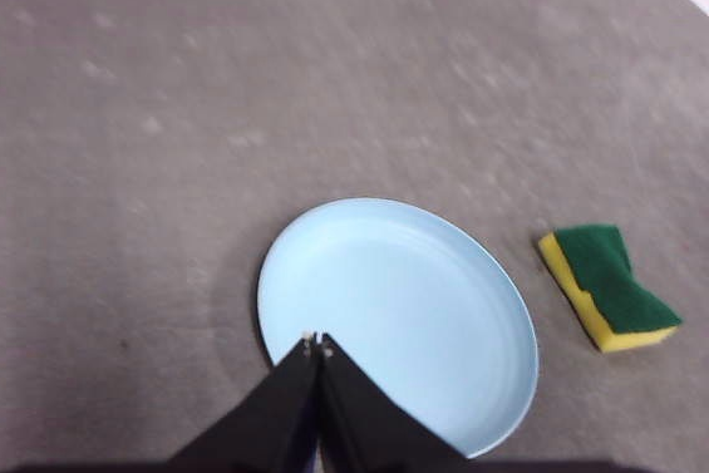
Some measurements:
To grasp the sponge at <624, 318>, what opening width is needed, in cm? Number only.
5.4
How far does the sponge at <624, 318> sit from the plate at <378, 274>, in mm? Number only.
191
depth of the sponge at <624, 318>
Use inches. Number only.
17.2
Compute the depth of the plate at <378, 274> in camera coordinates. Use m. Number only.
0.434
